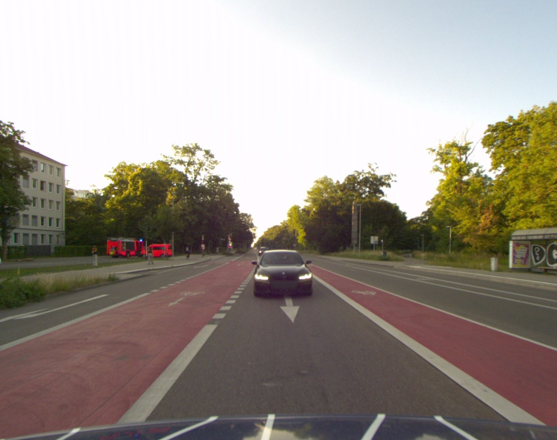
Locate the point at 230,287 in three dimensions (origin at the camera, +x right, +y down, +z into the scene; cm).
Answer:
(-205, 286, 1348)

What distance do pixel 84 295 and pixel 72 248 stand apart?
4752cm

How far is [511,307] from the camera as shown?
9515mm

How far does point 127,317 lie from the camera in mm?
7890

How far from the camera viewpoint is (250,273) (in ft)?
66.7

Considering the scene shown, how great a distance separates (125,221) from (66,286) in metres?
60.4

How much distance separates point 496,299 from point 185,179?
55996 mm

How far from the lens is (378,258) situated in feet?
143

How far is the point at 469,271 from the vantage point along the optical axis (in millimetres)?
23084

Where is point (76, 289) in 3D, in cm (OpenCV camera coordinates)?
(-792, 274, 1232)

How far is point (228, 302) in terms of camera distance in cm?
965

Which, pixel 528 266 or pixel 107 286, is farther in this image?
pixel 528 266

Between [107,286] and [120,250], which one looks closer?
[107,286]

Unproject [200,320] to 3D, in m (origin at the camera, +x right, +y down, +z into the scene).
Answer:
(-1.82, 2.34, 7.29)

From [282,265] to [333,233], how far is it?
6051 cm

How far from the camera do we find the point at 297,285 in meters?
9.61

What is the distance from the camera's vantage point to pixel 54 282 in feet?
37.6

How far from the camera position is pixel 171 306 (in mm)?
9273

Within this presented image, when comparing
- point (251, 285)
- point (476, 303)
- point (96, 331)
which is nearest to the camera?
point (96, 331)

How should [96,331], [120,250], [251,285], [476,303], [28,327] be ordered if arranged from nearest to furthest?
[96,331] < [28,327] < [476,303] < [251,285] < [120,250]

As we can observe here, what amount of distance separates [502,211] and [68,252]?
199 feet

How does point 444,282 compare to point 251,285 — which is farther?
point 444,282

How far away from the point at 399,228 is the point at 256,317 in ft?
225
